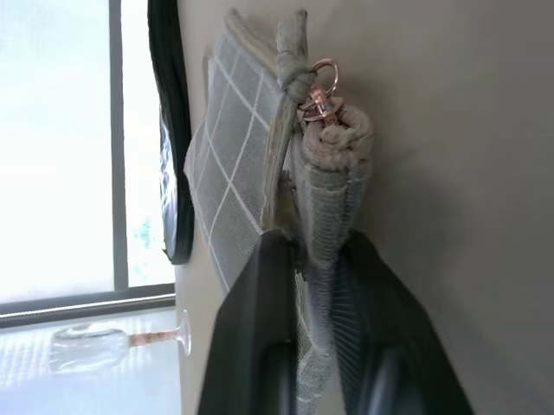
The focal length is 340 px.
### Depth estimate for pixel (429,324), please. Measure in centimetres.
Depth: 6cm.

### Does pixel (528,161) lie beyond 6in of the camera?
no

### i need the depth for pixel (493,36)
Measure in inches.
I'd estimate 3in.

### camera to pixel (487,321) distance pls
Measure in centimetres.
I'd estimate 7cm.

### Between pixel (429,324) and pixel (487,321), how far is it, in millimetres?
16mm

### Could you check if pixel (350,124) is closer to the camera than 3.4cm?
no

